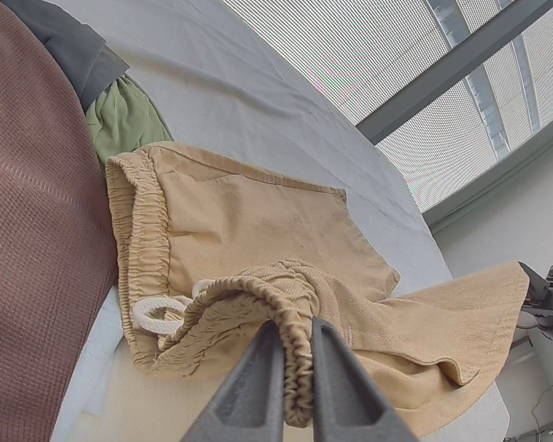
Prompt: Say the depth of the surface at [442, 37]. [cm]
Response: 106.4 cm

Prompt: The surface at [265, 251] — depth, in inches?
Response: 11.8 in

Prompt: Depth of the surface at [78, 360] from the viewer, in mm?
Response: 135 mm

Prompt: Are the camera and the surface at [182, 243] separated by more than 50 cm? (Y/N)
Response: N

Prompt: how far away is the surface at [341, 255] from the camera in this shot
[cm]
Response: 45.2 cm

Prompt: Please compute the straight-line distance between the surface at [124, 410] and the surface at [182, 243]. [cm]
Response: 12.4 cm

